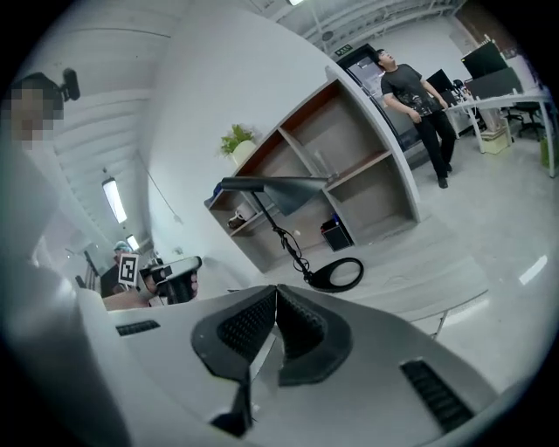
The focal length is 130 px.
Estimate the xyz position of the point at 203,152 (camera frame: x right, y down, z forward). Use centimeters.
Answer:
(-50.8, -47.4, 76.0)

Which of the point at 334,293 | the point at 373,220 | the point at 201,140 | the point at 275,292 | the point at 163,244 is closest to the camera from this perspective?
the point at 275,292

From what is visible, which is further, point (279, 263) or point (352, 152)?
point (279, 263)

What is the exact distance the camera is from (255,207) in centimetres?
63.2

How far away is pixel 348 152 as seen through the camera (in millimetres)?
460

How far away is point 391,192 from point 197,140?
1148mm

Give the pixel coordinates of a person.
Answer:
[410,87]

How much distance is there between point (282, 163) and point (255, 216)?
0.285m

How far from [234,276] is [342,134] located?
156.7cm

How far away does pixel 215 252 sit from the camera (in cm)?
133.7

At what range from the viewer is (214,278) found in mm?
1707

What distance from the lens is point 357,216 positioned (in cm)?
55.5

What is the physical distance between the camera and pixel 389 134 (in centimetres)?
35.7

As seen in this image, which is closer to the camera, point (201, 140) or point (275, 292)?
point (275, 292)

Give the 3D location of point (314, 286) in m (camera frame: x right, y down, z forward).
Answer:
(0.134, 0.248, 0.469)

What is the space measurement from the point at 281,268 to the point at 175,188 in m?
1.259

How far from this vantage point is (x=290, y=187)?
32.7cm

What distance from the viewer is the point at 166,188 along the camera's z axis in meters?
1.176
